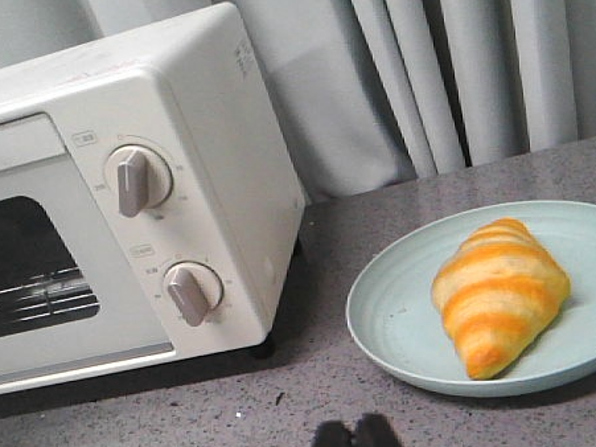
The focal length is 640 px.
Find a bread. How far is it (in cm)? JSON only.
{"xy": [497, 294], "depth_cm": 37.0}
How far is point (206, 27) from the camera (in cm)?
43.2
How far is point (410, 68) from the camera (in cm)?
58.7
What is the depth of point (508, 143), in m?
0.628
